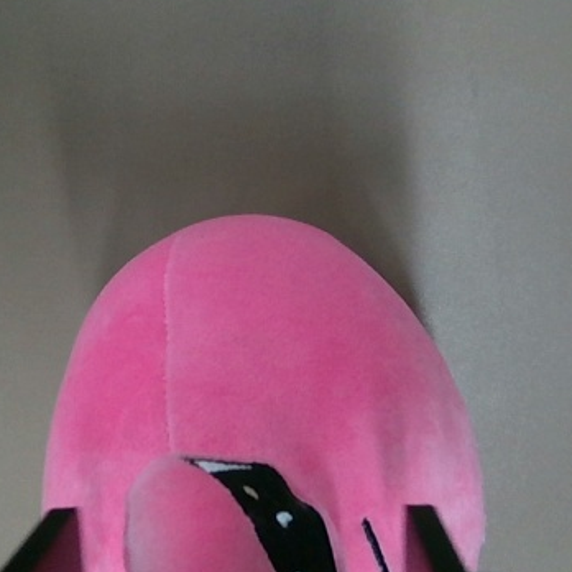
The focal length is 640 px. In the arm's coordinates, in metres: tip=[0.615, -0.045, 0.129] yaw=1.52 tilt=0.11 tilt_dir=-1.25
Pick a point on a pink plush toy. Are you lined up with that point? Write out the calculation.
Pink plush toy: pixel (249, 390)
Where the gripper would land: (243, 525)
Gap right in the picture ≈ 0.001 m
Gap up in the picture ≈ 0.034 m
Picture right, in the arm's axes = (cos(yaw), sin(yaw)) = (cos(1.52), sin(1.52)) = (0.051, 0.999)
Picture up, in the arm's axes = (-sin(yaw), cos(yaw)) = (-0.999, 0.051)
Move = gap right × picture right + gap up × picture up = 0.001 × (0.051, 0.999) + 0.034 × (-0.999, 0.051) = (-0.034, 0.003) m
Target = tip + move = (0.615, -0.045) + (-0.034, 0.003) = (0.581, -0.042) m
Length of the move = √((-0.034)² + 0.003²) = 0.034 m
Lined up (within 0.02 m)? 0.034 ≥ 0.02, so no
